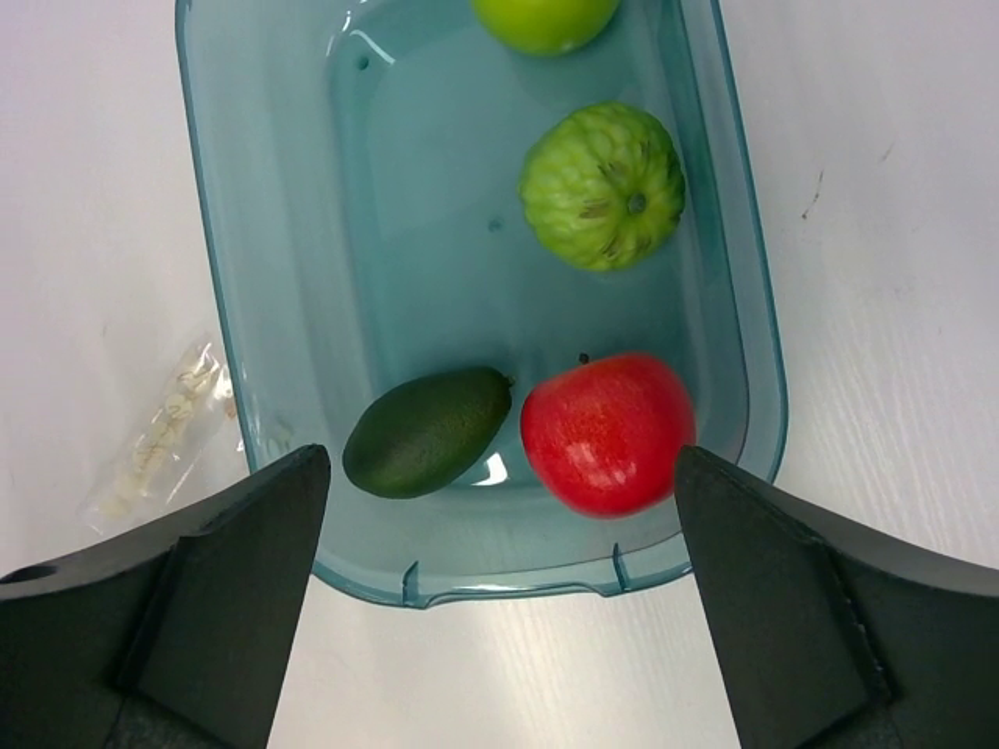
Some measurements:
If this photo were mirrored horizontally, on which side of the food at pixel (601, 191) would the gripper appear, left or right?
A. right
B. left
A. right
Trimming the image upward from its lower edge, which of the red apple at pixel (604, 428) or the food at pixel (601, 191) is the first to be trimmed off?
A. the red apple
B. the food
A. the red apple
